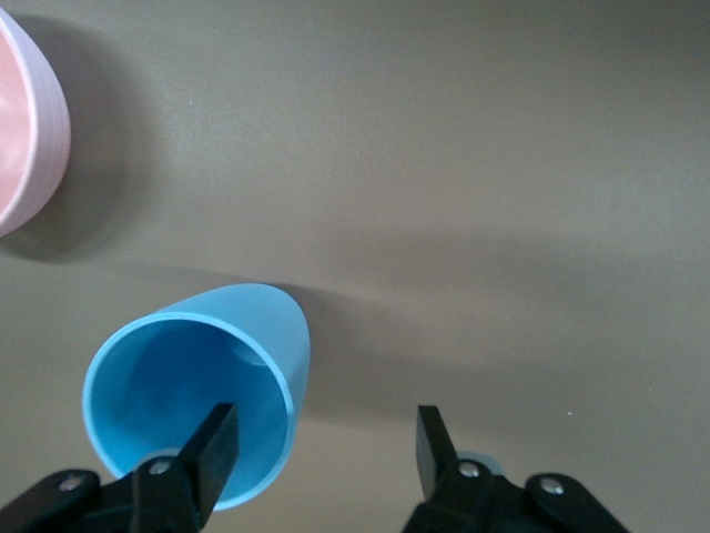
The end effector points straight at the pink bowl at (x=36, y=133) after shifting 128 millimetres to the left and 115 millimetres up.
Using the gripper's own axes, the move from the fingertips to the light-blue cup at (x=131, y=408) is 82 millimetres to the left, 1 millimetre up and 12 millimetres forward.
Seen from the camera, the pink bowl at (x=36, y=133) lies at a depth of 184 millimetres.
